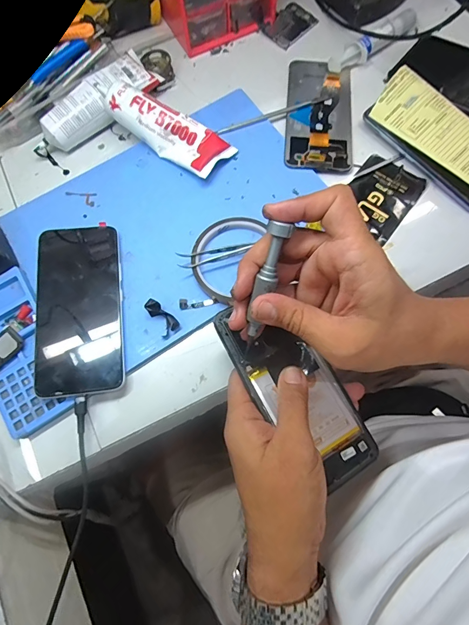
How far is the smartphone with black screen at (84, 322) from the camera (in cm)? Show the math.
Endpoints: (77, 228), (77, 397)
True span ≈ 16.0 cm
Span in the image = 397 - 228 = 169 px
Focal length ≈ 360 px
Distance = focal length * true span / span in the image = 360 * 16.0 / 169 = 34.1 cm
